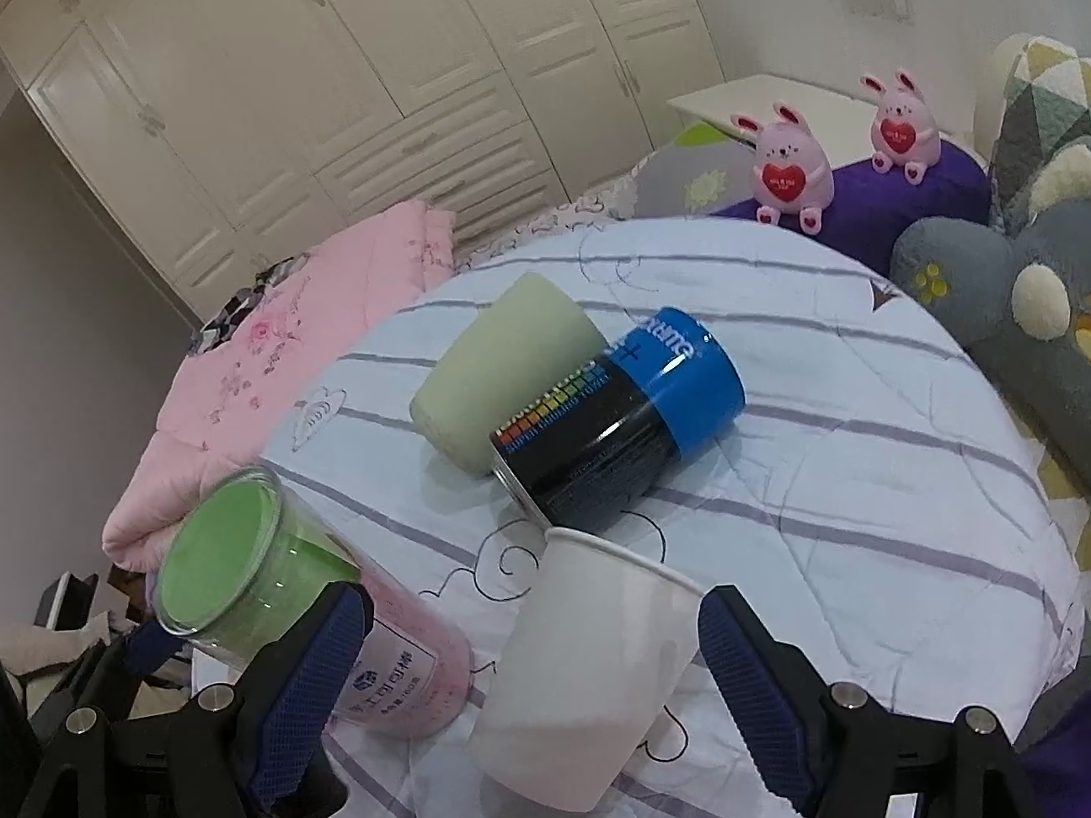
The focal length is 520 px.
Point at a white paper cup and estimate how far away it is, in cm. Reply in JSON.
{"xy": [580, 672], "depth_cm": 14.9}
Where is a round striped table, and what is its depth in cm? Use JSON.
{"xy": [875, 470], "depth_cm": 19.4}
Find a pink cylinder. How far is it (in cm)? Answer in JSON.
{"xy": [412, 672], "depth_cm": 18.7}
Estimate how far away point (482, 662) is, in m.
0.225
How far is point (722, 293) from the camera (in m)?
0.303
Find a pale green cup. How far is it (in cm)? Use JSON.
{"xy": [505, 377], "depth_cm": 25.7}
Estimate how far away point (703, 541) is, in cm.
21.5
